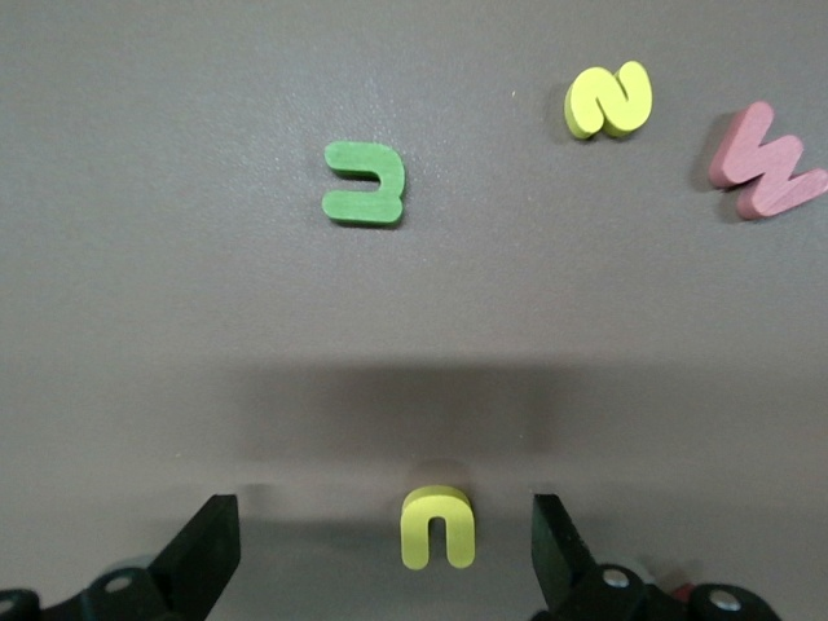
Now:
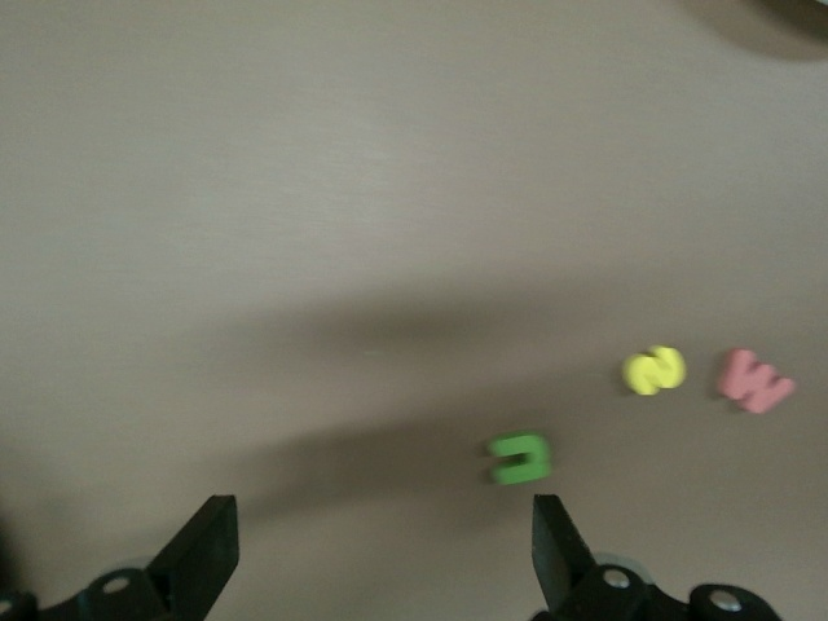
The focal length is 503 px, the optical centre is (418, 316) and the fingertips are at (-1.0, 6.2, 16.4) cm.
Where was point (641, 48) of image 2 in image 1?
out of view
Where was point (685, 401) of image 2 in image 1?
[649, 175]
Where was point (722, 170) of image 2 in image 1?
out of view
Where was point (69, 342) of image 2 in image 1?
out of view
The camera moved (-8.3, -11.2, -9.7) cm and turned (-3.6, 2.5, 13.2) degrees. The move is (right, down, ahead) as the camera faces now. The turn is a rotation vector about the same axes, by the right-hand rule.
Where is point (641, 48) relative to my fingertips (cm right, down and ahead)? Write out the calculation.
Match in image 1: out of view, so can't triangulate
Depth ≈ 22.8 cm
Right of the camera ≈ 10.2 cm
Down from the camera ≈ -12.3 cm
Offset = (right, down, depth) - fingertips = (10.2, -12.3, 22.8) - (-1.0, 6.2, 16.4) = (11.2, -18.5, 6.4) cm
Between the fingers? no
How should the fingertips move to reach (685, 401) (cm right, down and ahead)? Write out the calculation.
Match in image 1: (649, 175)
Lens distortion: small
Without the rotation = (649, 175) rotated by (3.6, -2.5, -13.2) degrees = (586, 96)
Parallax in y = 96 - 401 = -305 px
Pixels from centre = 96 - 316 = -220 px
Depth = (focal length * move down - pixels from centre * move ahead) / parallax = (503 * (-11.2) - (-220) * (-9.7)) / (-305) = (-5633.6 - 2134) / (-305) = -7767.6 / (-305) = 25.5 cm
Right of the camera ≈ 13.7 cm
Down from the camera ≈ 4.4 cm
Offset = (right, down, depth) - fingertips = (13.7, 4.4, 25.5) - (-1.0, 6.2, 16.4) = (14.7, -1.8, 9.1) cm
Between the fingers? no
